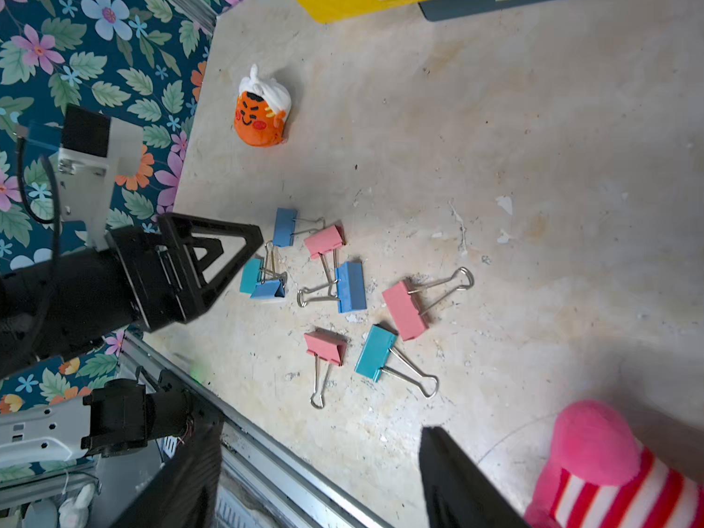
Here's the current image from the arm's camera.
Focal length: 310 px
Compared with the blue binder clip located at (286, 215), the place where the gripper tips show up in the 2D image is lower.
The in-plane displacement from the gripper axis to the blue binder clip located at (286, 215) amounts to 44 millimeters left and 52 millimeters down.
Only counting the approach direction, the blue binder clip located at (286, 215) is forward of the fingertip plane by 369 millimeters.
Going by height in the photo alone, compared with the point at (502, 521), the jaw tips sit higher.
